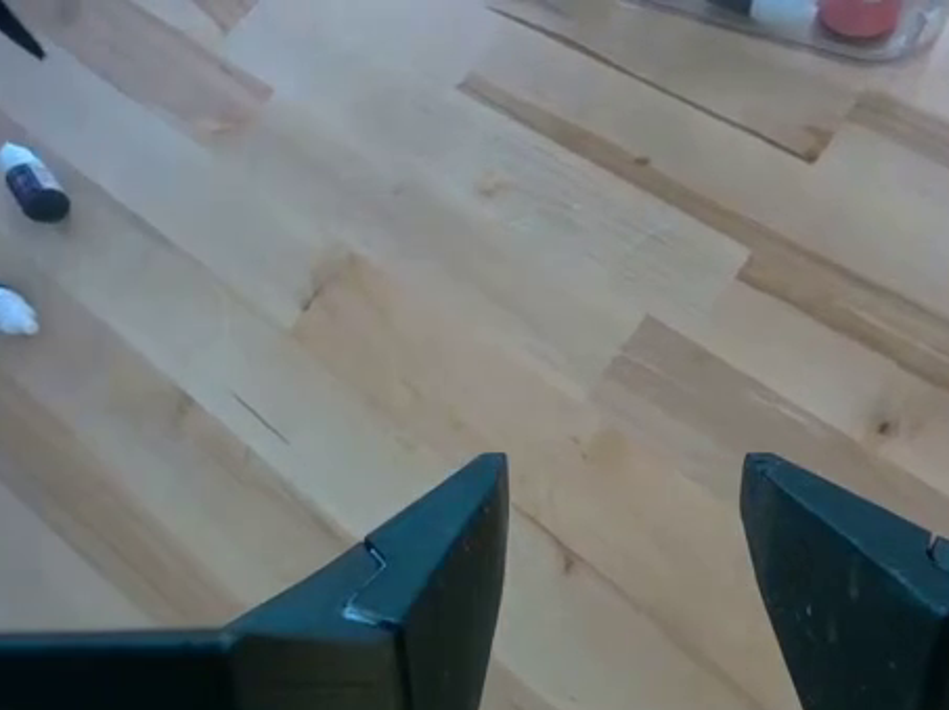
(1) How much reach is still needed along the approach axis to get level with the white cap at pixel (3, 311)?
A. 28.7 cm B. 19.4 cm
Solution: B. 19.4 cm
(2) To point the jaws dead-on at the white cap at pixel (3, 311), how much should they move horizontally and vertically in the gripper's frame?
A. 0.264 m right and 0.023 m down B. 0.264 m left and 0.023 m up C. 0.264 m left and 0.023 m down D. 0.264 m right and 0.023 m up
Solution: C. 0.264 m left and 0.023 m down
